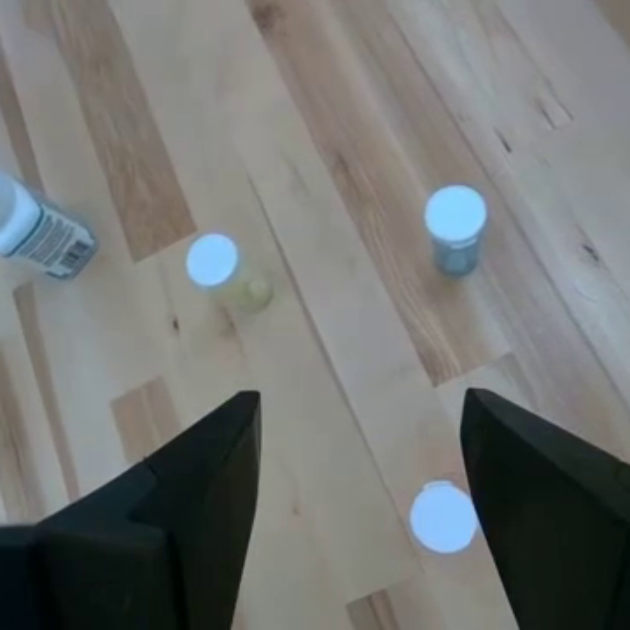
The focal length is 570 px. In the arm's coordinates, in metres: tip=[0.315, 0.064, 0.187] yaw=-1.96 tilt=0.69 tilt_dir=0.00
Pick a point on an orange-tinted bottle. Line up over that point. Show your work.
Orange-tinted bottle: pixel (445, 518)
Going straight down, the gripper lands at: (447, 452)
Offset right in the image ≈ 0.002 m
Offset up in the image ≈ -0.027 m
Image right, in the arm's axes = (cos(yaw), sin(yaw)) = (cos(-1.96), sin(-1.96)) = (-0.379, -0.925)
Image up, in the arm's axes = (-sin(yaw), cos(yaw)) = (0.925, -0.379)
Move = offset right · image right + offset up · image up = 0.002 · (-0.379, -0.925) + (-0.027) · (0.925, -0.379) = (-0.026, 0.008) m
New position = tip + move = (0.315, 0.064) + (-0.026, 0.008) = (0.289, 0.072) m
Length of the move = √((-0.026)² + 0.008²) = 0.027 m
Already lined up (within 0.02 m)? 0.027 ≥ 0.02, so no
